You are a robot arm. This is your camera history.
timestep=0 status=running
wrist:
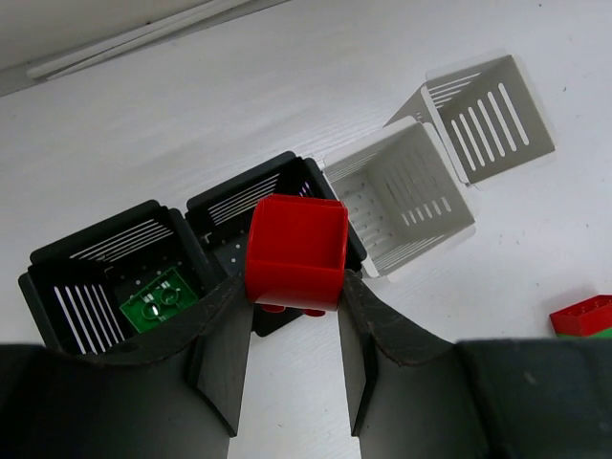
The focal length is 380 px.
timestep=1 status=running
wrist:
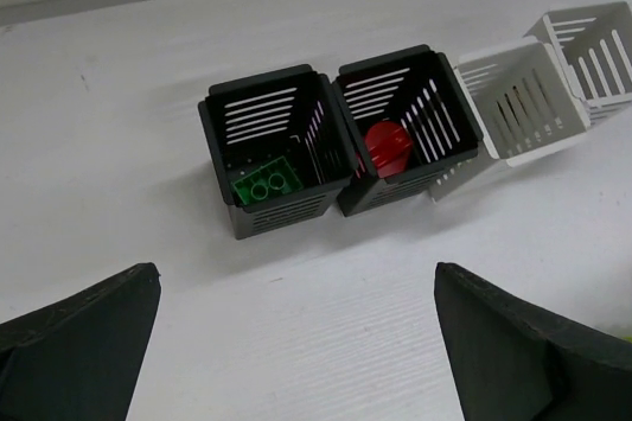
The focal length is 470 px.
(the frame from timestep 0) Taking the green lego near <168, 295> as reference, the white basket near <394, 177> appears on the right side in the photo.
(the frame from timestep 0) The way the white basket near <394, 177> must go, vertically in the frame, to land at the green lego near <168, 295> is down.
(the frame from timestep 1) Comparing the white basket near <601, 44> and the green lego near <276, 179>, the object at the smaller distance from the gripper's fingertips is the green lego.
